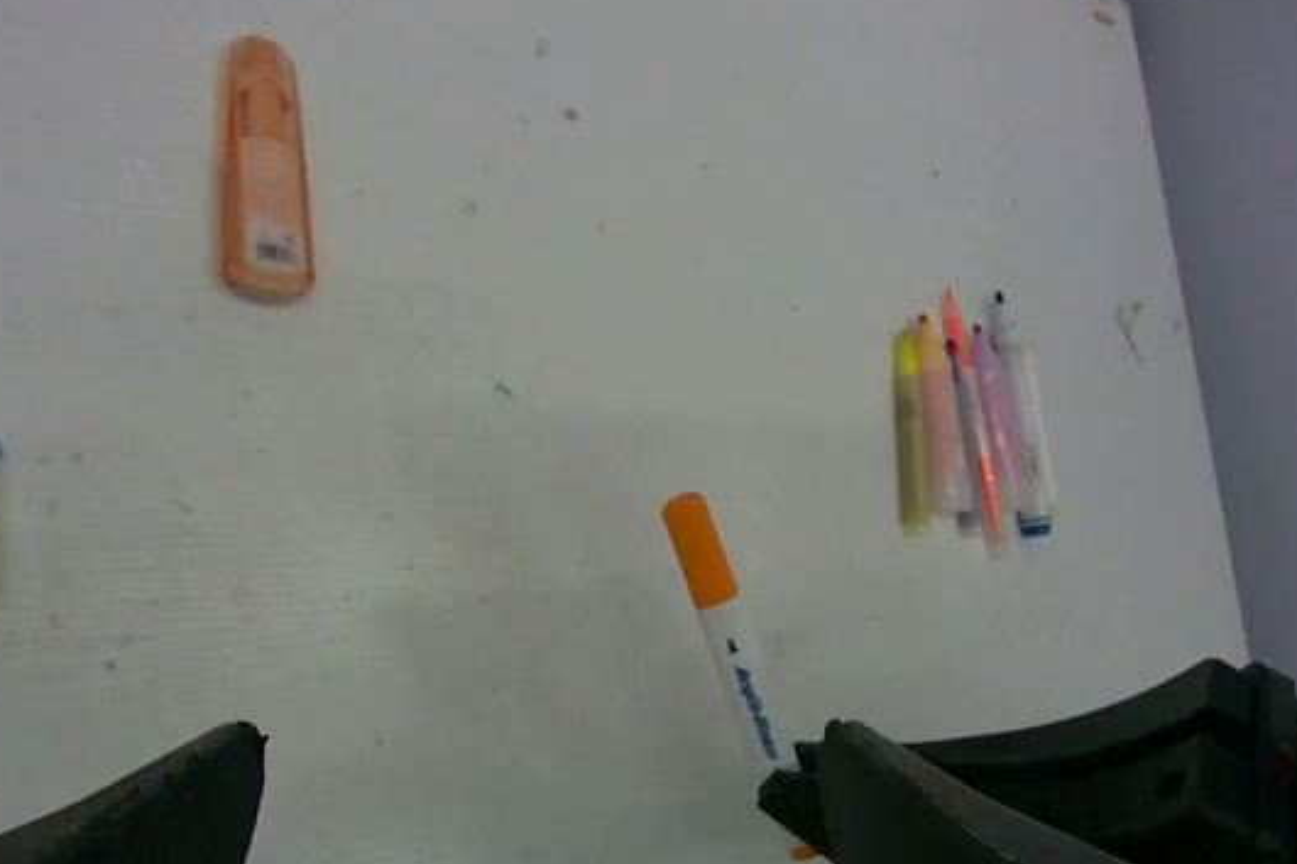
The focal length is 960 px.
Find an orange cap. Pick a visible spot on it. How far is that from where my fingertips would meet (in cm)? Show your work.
Where the fingertips would meet: pixel (551, 735), depth ≈ 14.8 cm
Orange cap: pixel (706, 569), depth ≈ 25.6 cm
Forward = object depth − fingertip depth = 25.6 − 14.8 = 10.8 cm
Right of the fingertips ≈ 3.5 cm
Down from the fingertips ≈ -2.7 cm
Straight-line distance = √(forward² + right² + down²) = √(10.8² + 3.5² + (-2.7)²) = 11.7 cm
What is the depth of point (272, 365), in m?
0.298
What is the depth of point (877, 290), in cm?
48.0
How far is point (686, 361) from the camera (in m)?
0.399
